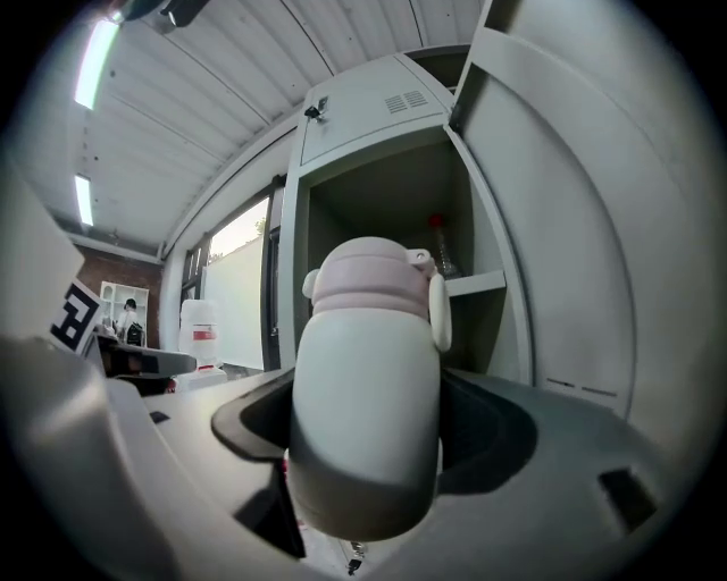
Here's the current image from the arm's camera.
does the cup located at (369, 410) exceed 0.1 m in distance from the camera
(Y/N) N.
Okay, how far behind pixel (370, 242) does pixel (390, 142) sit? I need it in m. ~0.129 m.
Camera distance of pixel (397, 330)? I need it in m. ~0.064 m.
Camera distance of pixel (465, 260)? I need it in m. ~0.351 m.
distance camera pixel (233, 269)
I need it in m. ~1.608 m.
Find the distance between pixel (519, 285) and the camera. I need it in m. ~0.123 m.
